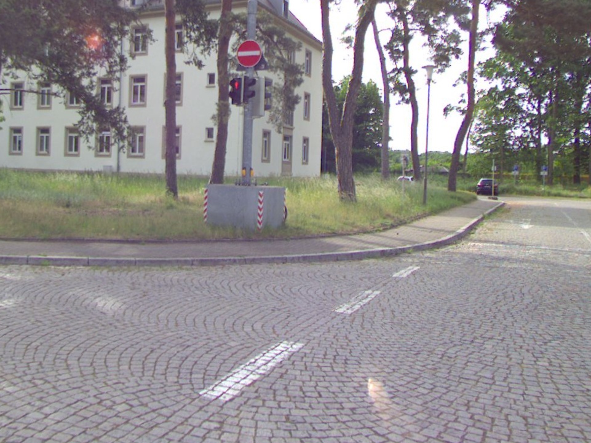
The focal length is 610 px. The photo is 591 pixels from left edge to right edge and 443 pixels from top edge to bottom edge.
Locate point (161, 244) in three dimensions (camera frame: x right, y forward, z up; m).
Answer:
(-2.52, 11.26, -0.42)

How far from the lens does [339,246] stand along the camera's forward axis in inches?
485

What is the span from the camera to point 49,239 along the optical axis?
35.4ft

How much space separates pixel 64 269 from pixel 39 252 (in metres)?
1.48

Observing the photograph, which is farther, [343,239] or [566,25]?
[566,25]

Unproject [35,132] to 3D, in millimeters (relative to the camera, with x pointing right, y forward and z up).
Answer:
(-20175, 44798, 6633)

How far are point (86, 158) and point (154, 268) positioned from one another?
121 ft

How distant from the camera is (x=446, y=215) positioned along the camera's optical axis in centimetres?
2215

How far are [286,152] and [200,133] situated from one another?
29.9ft

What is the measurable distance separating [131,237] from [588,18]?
32.0 metres

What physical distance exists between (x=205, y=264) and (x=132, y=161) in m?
33.6

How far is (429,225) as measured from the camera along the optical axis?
18.1 metres

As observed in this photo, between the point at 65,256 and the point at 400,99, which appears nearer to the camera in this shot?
the point at 65,256

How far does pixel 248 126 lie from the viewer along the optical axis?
39.6m

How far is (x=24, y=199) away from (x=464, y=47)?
39064 mm

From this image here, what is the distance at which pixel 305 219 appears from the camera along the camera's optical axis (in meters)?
15.5

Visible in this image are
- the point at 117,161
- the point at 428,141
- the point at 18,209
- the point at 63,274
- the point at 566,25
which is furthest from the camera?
the point at 117,161

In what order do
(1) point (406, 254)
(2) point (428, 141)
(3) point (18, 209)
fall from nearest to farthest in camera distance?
(1) point (406, 254), (3) point (18, 209), (2) point (428, 141)

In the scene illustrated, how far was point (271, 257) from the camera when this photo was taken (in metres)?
10.9

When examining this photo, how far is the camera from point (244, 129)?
129 feet

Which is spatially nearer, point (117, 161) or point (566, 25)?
point (566, 25)

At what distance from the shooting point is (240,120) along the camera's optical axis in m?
38.7

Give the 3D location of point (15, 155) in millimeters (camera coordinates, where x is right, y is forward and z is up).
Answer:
(-22286, 45699, 4957)
